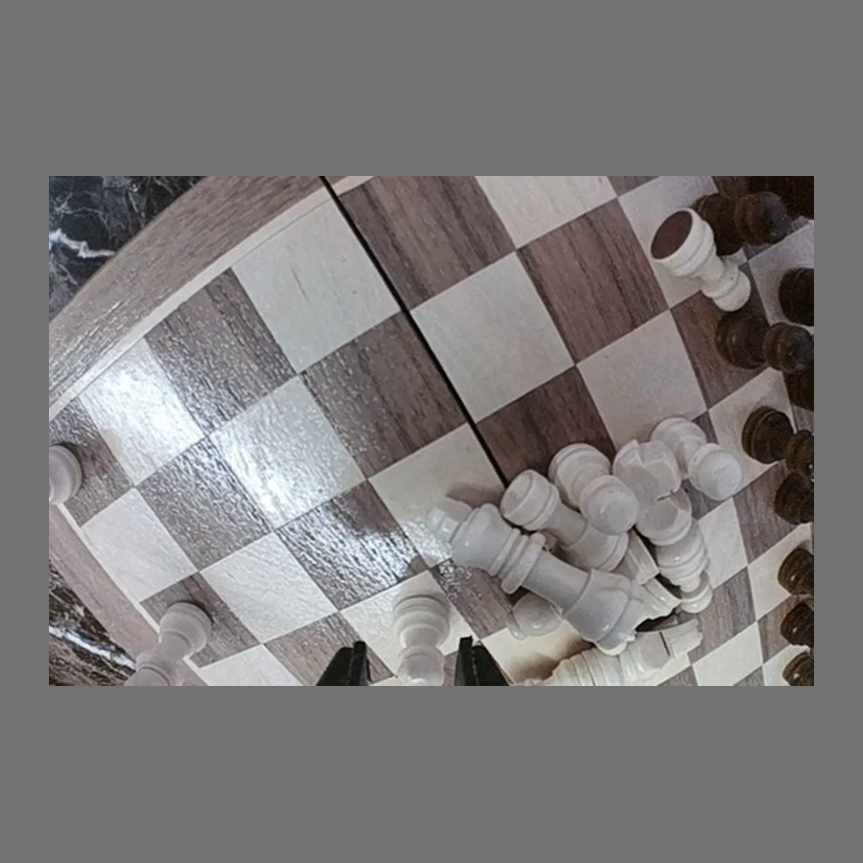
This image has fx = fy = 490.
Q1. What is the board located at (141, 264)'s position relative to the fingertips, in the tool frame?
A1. left 0.067 m, up 0.077 m, forward 0.049 m

